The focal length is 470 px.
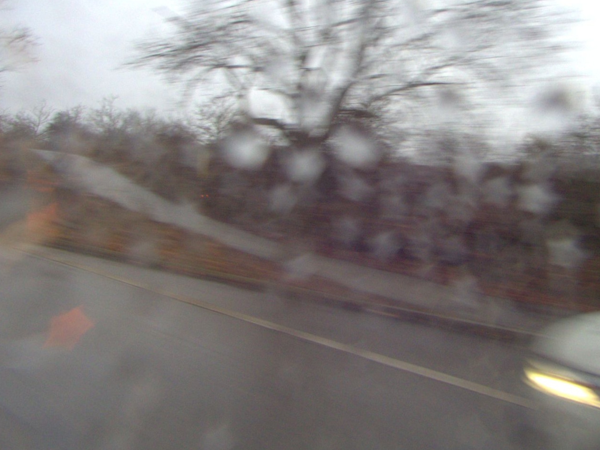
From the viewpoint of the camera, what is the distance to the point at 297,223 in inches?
538

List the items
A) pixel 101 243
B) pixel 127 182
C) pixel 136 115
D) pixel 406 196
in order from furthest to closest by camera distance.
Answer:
pixel 136 115 > pixel 127 182 > pixel 406 196 > pixel 101 243

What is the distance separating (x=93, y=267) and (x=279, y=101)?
8317 mm

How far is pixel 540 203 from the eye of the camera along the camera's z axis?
36.0ft

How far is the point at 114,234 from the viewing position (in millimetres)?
11345

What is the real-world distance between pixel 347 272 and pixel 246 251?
7.73 feet

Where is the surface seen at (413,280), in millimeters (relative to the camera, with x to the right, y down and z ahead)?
(2587, 1215, 10451)

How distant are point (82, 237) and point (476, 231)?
9215 millimetres

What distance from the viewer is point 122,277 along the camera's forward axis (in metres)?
8.38

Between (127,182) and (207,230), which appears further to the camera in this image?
(127,182)

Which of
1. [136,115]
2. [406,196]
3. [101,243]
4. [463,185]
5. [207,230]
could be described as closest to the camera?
[101,243]

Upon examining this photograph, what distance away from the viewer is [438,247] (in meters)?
11.3

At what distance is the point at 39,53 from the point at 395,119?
15322 millimetres

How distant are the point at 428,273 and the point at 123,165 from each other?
17021 mm

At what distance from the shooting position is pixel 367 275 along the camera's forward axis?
10458 mm

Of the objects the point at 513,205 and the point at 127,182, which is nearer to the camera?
the point at 513,205

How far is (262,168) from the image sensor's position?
699 inches

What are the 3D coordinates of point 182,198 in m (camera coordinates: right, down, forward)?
(-4.11, -0.91, 17.23)

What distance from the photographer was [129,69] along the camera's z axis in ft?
42.3

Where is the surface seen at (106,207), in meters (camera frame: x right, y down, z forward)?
(-5.16, -0.45, 13.40)

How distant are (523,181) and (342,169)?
6.98 m

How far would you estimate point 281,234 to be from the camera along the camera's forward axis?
13577mm

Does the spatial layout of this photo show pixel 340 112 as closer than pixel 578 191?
No
